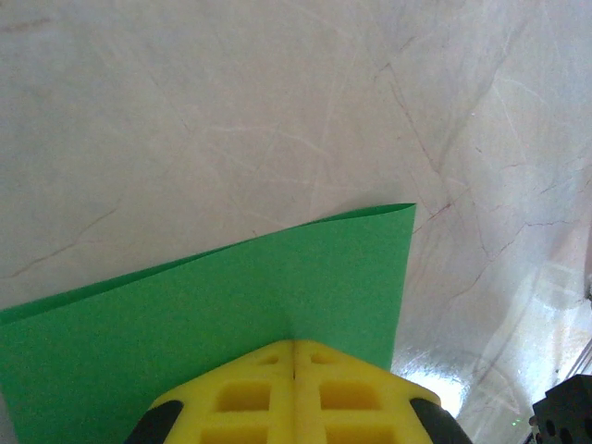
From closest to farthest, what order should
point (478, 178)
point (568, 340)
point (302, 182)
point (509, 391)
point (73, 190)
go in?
point (73, 190) → point (302, 182) → point (478, 178) → point (509, 391) → point (568, 340)

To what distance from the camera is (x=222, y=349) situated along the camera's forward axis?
79mm

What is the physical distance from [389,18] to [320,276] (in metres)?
0.06

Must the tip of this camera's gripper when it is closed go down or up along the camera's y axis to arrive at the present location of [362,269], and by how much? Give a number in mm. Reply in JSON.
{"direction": "up", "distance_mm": 22}

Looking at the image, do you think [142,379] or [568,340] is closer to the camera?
[142,379]

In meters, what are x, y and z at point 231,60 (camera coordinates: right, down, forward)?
(-0.010, -0.028, 0.063)

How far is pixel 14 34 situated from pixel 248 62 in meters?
0.03

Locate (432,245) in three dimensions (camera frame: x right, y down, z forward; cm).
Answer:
(4.9, 0.8, 12.6)

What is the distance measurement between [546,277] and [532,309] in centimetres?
2.2

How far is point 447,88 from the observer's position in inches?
4.16

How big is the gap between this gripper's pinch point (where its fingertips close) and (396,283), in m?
0.04

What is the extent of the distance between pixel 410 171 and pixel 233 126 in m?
0.06

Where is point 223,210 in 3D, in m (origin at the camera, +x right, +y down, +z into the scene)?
(-0.013, -0.002, 0.070)

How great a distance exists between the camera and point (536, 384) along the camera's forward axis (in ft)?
1.00

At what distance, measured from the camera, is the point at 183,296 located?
69mm

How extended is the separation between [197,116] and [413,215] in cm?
7.3

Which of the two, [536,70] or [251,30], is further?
[536,70]

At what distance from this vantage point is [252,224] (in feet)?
0.25

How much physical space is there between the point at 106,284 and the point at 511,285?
0.20 meters

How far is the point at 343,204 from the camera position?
9.1 centimetres

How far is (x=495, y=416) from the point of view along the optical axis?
249 millimetres

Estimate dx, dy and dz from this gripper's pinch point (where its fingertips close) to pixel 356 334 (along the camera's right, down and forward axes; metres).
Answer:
(0.019, -0.001, 0.018)

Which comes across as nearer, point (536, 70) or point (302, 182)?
point (302, 182)

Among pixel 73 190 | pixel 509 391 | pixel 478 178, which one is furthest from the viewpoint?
pixel 509 391

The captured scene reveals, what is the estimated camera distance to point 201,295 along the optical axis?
7.2 cm

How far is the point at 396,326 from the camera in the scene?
0.12m

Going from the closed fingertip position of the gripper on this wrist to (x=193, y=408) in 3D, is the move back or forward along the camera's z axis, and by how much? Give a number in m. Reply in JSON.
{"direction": "back", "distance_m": 0.031}
